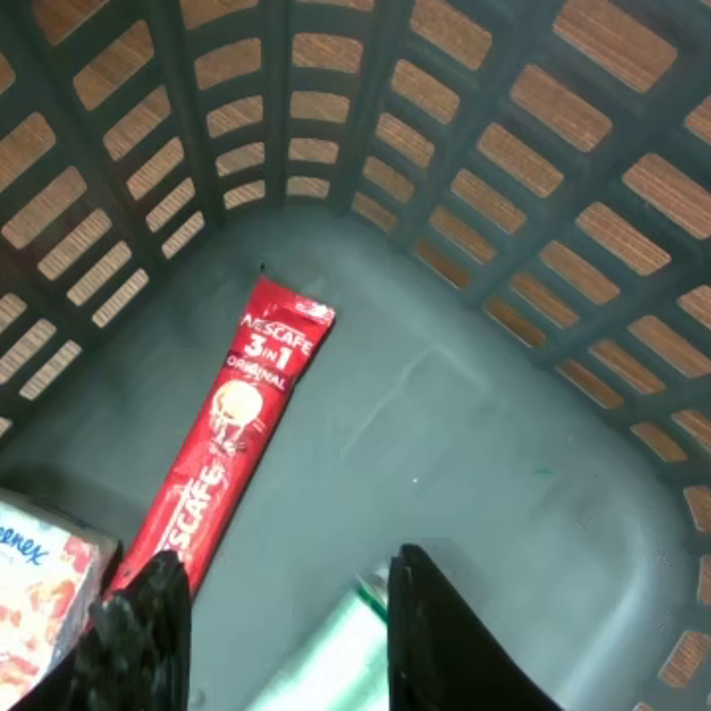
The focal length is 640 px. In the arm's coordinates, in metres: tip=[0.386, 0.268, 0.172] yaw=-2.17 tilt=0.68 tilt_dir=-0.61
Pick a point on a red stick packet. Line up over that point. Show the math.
Red stick packet: at (285, 322)
Going straight down, the gripper lands at: (285, 537)
Offset right in the image ~ -0.001 m
Offset up in the image ~ 0.080 m
Image right, in the arm's axes = (cos(yaw), sin(yaw)) = (cos(-2.17), sin(-2.17)) = (-0.564, -0.826)
Image up, in the arm's axes = (-sin(yaw), cos(yaw)) = (0.826, -0.564)
Move = offset right * image right + offset up * image up = -0.001 * (-0.564, -0.826) + 0.080 * (0.826, -0.564) = (0.067, -0.044) m
Goal = tip + move = (0.386, 0.268) + (0.067, -0.044) = (0.453, 0.224) m
Length of the move = sqrt(0.067**2 + (-0.044)**2) = 0.080 m
Lined up to begin with (within 0.02 m)? 0.080 >= 0.02, so no
